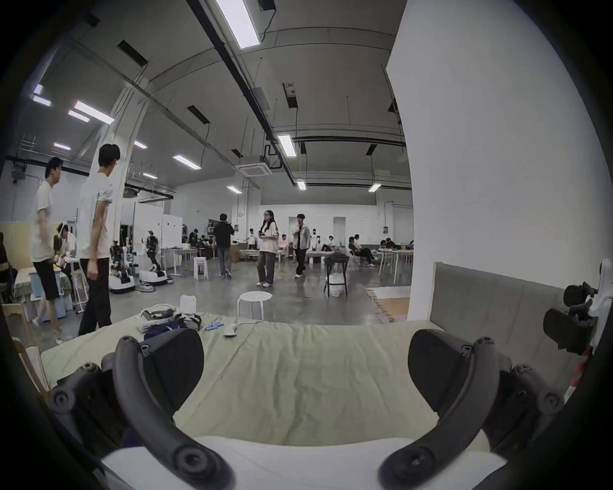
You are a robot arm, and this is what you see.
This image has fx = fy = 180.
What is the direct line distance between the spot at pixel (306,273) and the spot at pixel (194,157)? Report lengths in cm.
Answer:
Roughly 799.3 cm
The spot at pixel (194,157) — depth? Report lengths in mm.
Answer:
Roughly 7387 mm
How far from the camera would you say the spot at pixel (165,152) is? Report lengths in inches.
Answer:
Roughly 249.5 in
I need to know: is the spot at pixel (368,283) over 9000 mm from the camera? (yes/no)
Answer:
No
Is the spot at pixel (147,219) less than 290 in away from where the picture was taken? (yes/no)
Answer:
Yes
